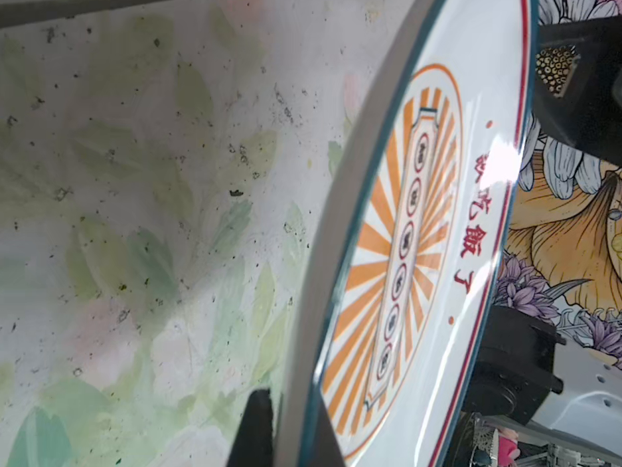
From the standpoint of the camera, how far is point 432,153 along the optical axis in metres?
0.142

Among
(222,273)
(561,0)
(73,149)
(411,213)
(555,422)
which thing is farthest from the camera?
(561,0)

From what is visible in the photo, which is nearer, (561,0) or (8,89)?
(8,89)

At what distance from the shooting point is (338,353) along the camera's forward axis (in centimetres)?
12.1

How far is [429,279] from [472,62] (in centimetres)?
7.7

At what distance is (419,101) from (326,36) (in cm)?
24.4

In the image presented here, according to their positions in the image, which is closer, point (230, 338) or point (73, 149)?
point (73, 149)

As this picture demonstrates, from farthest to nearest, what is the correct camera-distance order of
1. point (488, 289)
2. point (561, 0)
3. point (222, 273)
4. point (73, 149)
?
point (561, 0)
point (222, 273)
point (488, 289)
point (73, 149)

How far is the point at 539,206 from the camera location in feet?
2.306

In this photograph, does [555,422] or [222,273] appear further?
[555,422]

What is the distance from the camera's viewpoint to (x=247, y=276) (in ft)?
0.932

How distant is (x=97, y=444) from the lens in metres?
0.206

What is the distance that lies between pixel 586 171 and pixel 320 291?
0.707 m

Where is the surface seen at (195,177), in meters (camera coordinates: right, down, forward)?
(-0.062, -0.029, 0.235)

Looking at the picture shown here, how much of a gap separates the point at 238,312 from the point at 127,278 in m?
0.089

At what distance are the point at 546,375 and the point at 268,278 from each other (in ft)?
0.881

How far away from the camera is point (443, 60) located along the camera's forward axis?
0.123 meters

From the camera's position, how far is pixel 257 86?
0.271m

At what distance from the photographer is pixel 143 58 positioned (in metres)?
0.195

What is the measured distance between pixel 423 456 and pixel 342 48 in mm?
278

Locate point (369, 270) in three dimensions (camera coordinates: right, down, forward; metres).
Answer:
(0.015, 0.008, 0.125)

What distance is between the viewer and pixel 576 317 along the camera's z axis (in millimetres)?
729

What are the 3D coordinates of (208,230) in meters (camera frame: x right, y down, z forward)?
(-0.058, -0.003, 0.249)
